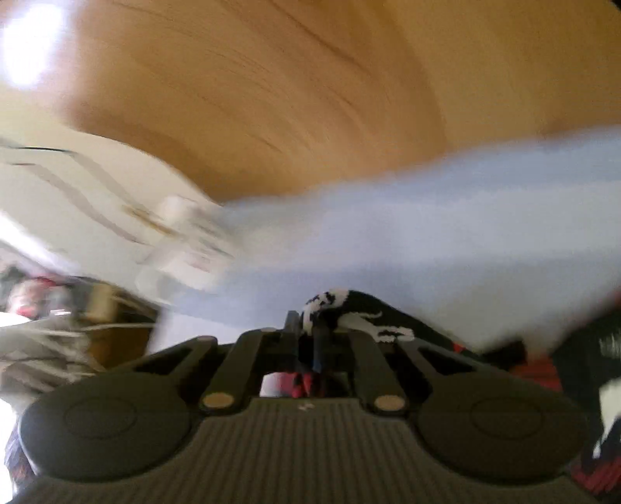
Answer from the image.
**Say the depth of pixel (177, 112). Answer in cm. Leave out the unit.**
21.1

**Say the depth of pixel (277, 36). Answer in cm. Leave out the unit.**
14.0

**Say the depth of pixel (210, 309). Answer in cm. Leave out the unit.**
28.5

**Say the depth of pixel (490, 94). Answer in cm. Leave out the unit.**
13.3

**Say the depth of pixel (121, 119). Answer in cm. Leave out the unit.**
21.5

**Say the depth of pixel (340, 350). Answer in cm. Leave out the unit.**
8.9

